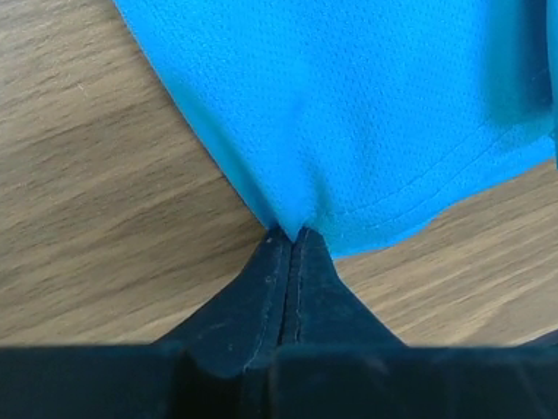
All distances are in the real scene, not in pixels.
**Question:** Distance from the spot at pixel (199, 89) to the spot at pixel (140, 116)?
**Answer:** It's about 14 mm.

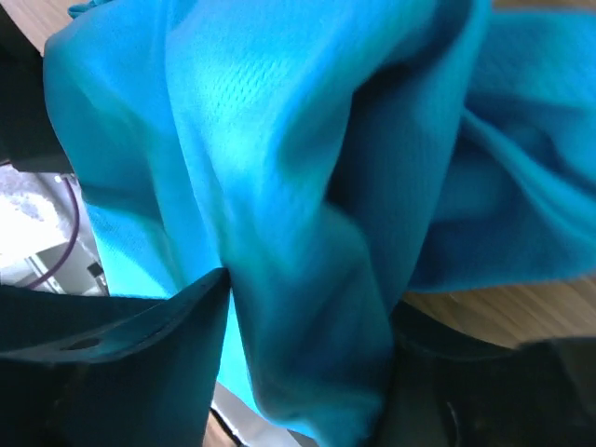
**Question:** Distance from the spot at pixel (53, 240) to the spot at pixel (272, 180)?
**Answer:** It's about 771 mm.

